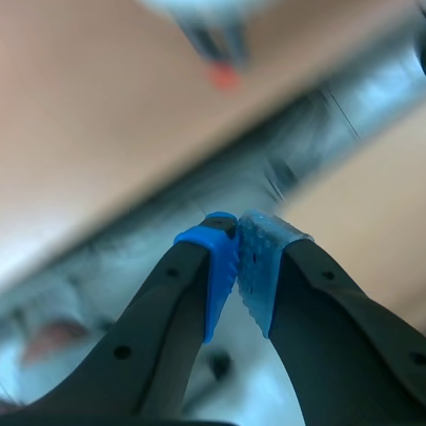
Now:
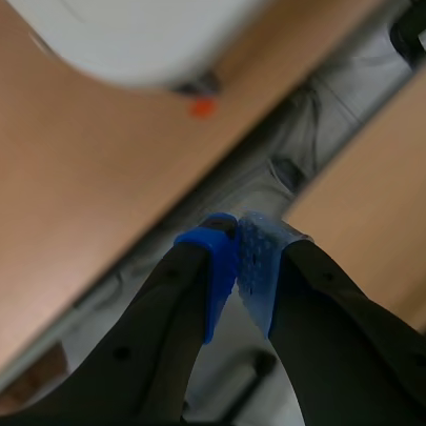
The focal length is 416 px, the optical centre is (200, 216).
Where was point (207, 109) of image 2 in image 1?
[230, 81]
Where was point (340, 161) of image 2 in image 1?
[354, 157]
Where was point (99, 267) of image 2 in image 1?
[86, 222]
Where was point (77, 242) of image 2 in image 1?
[69, 192]
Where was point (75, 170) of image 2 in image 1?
[81, 117]
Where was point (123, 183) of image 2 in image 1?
[129, 140]
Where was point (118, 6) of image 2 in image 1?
out of view
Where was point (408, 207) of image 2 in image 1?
[412, 216]
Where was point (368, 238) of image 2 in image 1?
[367, 240]
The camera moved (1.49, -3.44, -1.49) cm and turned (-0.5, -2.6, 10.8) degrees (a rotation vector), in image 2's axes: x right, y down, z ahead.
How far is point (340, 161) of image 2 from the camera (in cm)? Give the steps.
In image 1: (354, 157)
Lens distortion: small
With the camera's turn undone = (354, 157) rotated by (0.5, 2.6, -10.8) degrees = (361, 122)
Disparity in y = 122 − 161 = -39 px
Pixels from centre = 122 − 216 = -94 px
Depth = (focal length × move down − pixels from centre × move ahead) / disparity = (416 × (-3.44) − (-94) × (-1.49)) / (-39) = (-1431.04 − 140.06) / (-39) = -1571.1 / (-39) = 40.3 cm
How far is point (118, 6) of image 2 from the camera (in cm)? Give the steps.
In image 1: out of view, so can't triangulate
Depth by eye ≈ 19.5 cm
